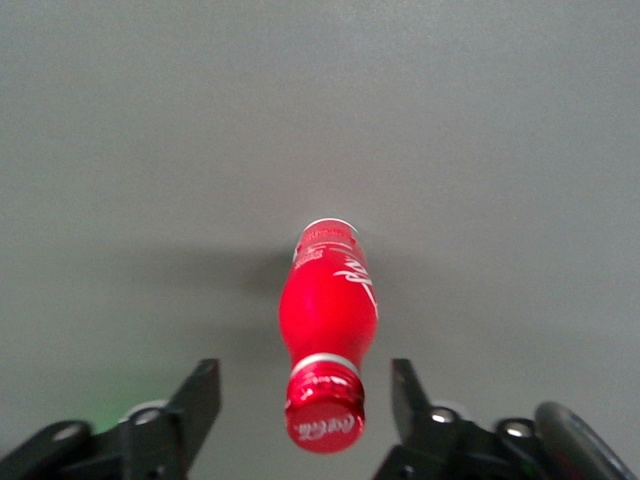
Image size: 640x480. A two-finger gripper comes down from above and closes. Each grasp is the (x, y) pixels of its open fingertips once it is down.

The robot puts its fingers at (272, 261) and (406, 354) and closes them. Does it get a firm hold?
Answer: No

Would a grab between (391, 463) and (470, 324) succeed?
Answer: No

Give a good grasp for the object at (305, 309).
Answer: [[260, 349], [390, 346]]

